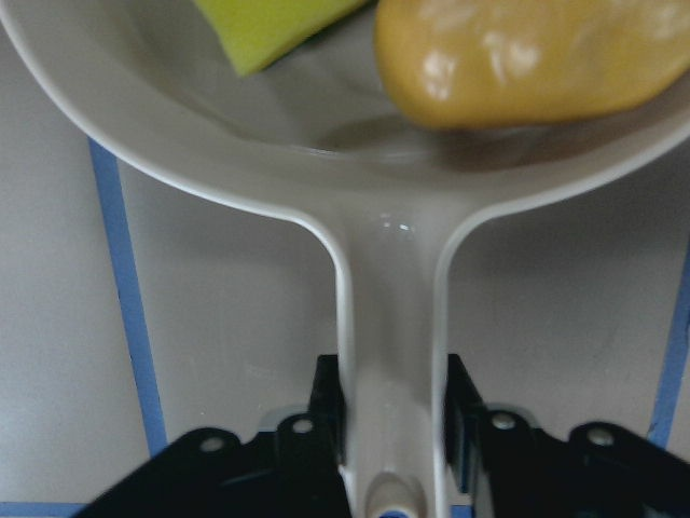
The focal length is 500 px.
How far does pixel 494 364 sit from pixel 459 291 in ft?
0.128

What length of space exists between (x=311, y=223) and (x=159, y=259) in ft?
0.334

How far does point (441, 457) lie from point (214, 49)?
152 mm

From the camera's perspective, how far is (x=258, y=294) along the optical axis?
21.5 centimetres

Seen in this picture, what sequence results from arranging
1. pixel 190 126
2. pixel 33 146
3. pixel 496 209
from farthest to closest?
pixel 33 146 → pixel 190 126 → pixel 496 209

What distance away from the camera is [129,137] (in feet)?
0.464

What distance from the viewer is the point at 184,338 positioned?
223 millimetres

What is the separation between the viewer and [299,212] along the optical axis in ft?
0.453

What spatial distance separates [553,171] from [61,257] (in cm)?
19.3

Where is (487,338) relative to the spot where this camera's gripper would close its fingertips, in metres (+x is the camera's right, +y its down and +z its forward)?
(0.047, -0.003, 0.062)

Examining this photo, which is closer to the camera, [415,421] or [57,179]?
[415,421]

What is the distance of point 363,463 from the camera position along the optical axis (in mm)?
147

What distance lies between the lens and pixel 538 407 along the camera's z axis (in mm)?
232

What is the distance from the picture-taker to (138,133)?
0.484ft

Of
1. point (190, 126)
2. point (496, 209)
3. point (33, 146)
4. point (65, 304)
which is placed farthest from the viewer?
point (65, 304)

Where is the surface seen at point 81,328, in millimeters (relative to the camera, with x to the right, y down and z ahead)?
(-120, 31, 222)

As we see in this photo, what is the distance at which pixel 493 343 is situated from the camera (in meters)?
0.221

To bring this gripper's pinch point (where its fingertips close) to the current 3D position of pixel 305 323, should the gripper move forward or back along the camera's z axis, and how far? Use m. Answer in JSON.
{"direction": "forward", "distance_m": 0.060}

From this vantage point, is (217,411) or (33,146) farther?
(217,411)

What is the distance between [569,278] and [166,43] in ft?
0.589

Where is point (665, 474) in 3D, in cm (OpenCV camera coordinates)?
(5.6, 3.9, 9.1)

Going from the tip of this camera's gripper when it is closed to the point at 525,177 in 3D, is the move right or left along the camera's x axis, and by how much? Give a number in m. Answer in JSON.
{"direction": "right", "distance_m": 0.038}

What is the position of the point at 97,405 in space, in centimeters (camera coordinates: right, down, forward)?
(-12.0, 6.9, 23.5)

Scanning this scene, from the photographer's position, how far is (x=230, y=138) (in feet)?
0.588

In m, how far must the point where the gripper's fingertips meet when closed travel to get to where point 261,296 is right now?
0.079

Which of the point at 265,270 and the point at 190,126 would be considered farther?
the point at 265,270

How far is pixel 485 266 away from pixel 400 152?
61 millimetres
